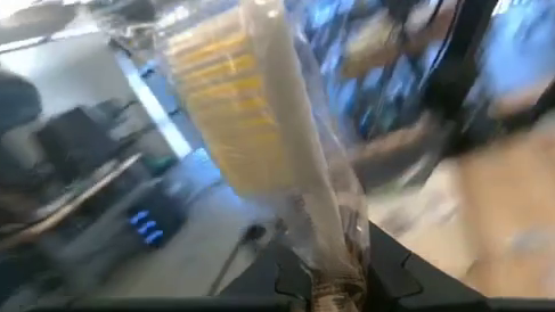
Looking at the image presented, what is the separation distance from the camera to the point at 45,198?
3.40 metres

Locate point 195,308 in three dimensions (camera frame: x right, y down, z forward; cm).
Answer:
(-0.7, 1.4, 3.4)

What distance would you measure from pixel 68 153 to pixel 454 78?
12.342 ft

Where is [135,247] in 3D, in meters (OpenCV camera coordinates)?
(-1.367, 0.885, 3.610)

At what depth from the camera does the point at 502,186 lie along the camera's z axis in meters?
0.54

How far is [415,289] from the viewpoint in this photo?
2.32 inches

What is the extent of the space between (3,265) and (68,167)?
953 mm

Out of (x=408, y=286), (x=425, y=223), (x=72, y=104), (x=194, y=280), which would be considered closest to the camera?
(x=408, y=286)

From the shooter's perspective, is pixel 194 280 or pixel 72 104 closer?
pixel 194 280

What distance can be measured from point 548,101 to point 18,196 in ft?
12.67

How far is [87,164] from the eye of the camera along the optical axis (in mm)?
3651

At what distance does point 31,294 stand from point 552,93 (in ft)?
12.43

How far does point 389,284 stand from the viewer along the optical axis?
6.2 cm

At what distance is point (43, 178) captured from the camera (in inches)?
135.40

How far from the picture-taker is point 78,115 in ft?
12.24

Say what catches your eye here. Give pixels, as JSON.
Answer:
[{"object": "wrapped toothbrush", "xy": [271, 133]}]

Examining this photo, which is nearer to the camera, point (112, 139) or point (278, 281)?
point (278, 281)

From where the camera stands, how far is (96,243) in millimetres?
3467
